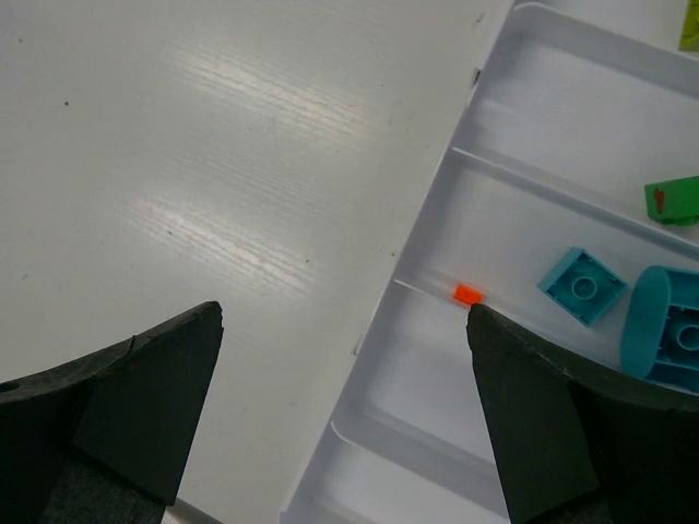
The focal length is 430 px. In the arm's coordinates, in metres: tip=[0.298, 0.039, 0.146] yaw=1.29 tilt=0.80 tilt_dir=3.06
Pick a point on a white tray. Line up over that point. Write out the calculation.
White tray: at (581, 115)
Where the gripper would land: (384, 276)
Offset right in the image ≈ 0.110 m
Offset up in the image ≈ 0.093 m
Image right, in the arm's axes = (cos(yaw), sin(yaw)) = (cos(1.29), sin(1.29)) = (0.277, 0.961)
Image up, in the arm's axes = (-sin(yaw), cos(yaw)) = (-0.961, 0.277)
Move = offset right · image right + offset up · image up = 0.110 · (0.277, 0.961) + 0.093 · (-0.961, 0.277) = (-0.059, 0.131) m
Target = tip + move = (0.298, 0.039) + (-0.059, 0.131) = (0.239, 0.170) m
Distance to move = √((-0.059)² + 0.131²) = 0.144 m
Lined up already (within 0.02 m)? 0.144 ≥ 0.02, so no
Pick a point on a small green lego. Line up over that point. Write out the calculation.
Small green lego: at (673, 199)
Where the gripper would land: (384, 276)
Offset right in the image ≈ 0.147 m
Offset up in the image ≈ 0.043 m
Image right, in the arm's axes = (cos(yaw), sin(yaw)) = (cos(1.29), sin(1.29)) = (0.277, 0.961)
Image up, in the arm's axes = (-sin(yaw), cos(yaw)) = (-0.961, 0.277)
Move = offset right · image right + offset up · image up = 0.147 · (0.277, 0.961) + 0.043 · (-0.961, 0.277) = (-0.001, 0.153) m
Target = tip + move = (0.298, 0.039) + (-0.001, 0.153) = (0.297, 0.192) m
Distance to move = √((-0.001)² + 0.153²) = 0.153 m
Lined up already (within 0.02 m)? 0.153 ≥ 0.02, so no
